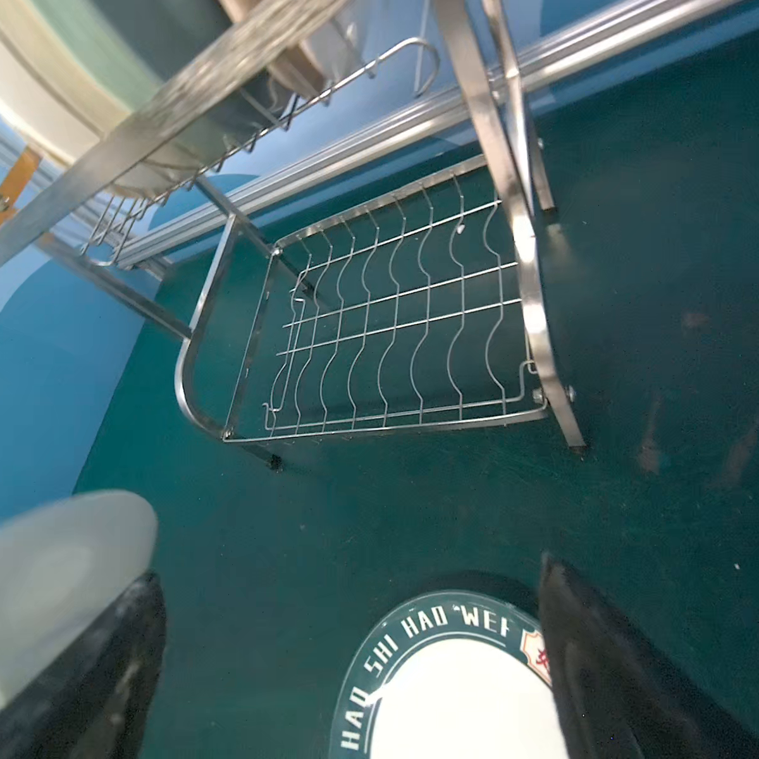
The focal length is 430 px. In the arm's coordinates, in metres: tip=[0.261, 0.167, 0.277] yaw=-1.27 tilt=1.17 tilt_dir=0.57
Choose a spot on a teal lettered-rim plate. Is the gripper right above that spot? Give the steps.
Teal lettered-rim plate: pixel (453, 697)
Where the gripper would land: (558, 643)
Error right in the picture ≈ -0.074 m
Error up in the picture ≈ -0.026 m
Picture right, in the arm's axes = (cos(yaw), sin(yaw)) = (cos(-1.27), sin(-1.27)) = (0.296, -0.955)
Picture up, in the arm's axes = (-sin(yaw), cos(yaw)) = (0.955, 0.296)
Move = error right · picture right + error up · picture up = -0.074 · (0.296, -0.955) + (-0.026) · (0.955, 0.296) = (-0.047, 0.063) m
Target = tip + move = (0.261, 0.167) + (-0.047, 0.063) = (0.214, 0.230) m
Distance to move = √((-0.047)² + 0.063²) = 0.079 m
Lined up (within 0.02 m)? 0.079 ≥ 0.02, so no
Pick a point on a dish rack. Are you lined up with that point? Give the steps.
Dish rack: pixel (386, 328)
Where the gripper would land: (558, 643)
Error right in the picture ≈ -0.099 m
Error up in the picture ≈ 0.286 m
Picture right, in the arm's axes = (cos(yaw), sin(yaw)) = (cos(-1.27), sin(-1.27)) = (0.296, -0.955)
Picture up, in the arm's axes = (-sin(yaw), cos(yaw)) = (0.955, 0.296)
Move = error right · picture right + error up · picture up = -0.099 · (0.296, -0.955) + 0.286 · (0.955, 0.296) = (0.244, 0.179) m
Target = tip + move = (0.261, 0.167) + (0.244, 0.179) = (0.505, 0.346) m
Distance to move = √(0.244² + 0.179²) = 0.303 m
Lined up (within 0.02 m)? 0.303 ≥ 0.02, so no
